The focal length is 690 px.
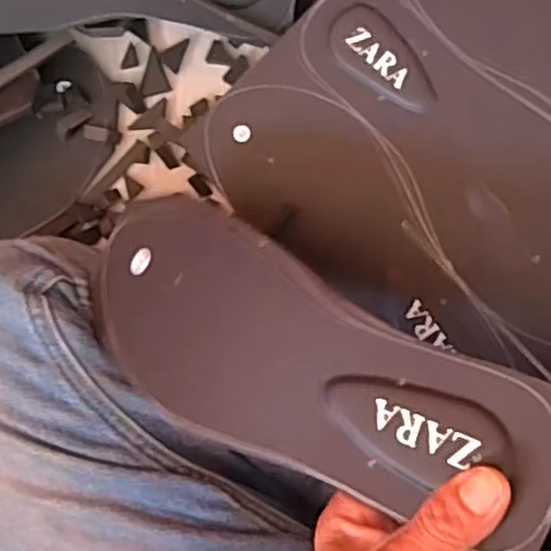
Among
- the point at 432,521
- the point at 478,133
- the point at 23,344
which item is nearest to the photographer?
the point at 432,521

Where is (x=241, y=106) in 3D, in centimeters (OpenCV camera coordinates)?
(-2.2, -11.0, 43.8)

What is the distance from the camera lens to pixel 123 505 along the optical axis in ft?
1.210

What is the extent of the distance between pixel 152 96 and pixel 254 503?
28.6 centimetres

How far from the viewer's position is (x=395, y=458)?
295 mm

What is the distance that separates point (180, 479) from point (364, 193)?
19.6 centimetres

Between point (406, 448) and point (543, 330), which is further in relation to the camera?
point (543, 330)

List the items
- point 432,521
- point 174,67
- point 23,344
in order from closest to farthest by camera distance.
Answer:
point 432,521, point 23,344, point 174,67

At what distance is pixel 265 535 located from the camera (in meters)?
0.375

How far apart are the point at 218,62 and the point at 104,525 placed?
0.310 m

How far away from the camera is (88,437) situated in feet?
1.199

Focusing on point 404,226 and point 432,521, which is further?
point 404,226

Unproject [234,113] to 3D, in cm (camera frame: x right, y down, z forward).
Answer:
(-2.7, -10.6, 43.9)

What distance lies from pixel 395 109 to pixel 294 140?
0.067 meters

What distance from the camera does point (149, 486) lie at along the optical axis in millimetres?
367

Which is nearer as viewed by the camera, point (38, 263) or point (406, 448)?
point (406, 448)

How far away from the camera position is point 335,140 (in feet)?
1.394

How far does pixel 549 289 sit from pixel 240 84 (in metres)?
0.227

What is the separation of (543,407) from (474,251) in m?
0.145

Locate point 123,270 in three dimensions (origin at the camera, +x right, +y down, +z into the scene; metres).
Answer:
(-0.083, -0.004, 0.380)

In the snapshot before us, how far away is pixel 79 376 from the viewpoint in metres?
0.368

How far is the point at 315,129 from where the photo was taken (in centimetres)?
42.7

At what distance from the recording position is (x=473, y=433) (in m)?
0.283
